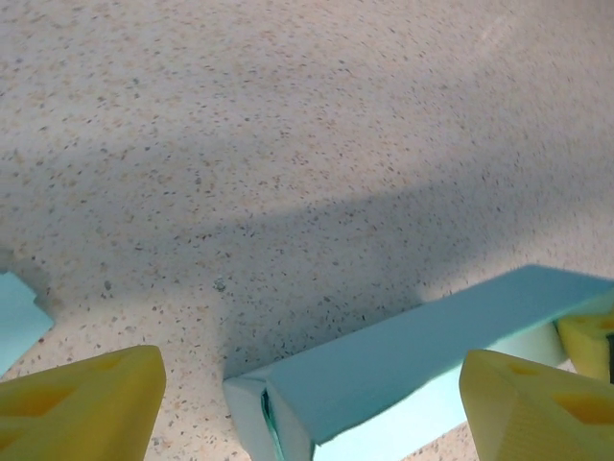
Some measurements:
Q: Compute the depth of the part-folded paper box located at 371,394 in camera coordinates.
A: approximately 0.122 m
Q: How far left/right must the TCP travel to sit in line with the part-folded paper box located at 371,394?
A: 0.020 m to the right
Q: In image space from the wrist cam, does the gripper go up or down toward the part-folded paper box located at 371,394?
A: down
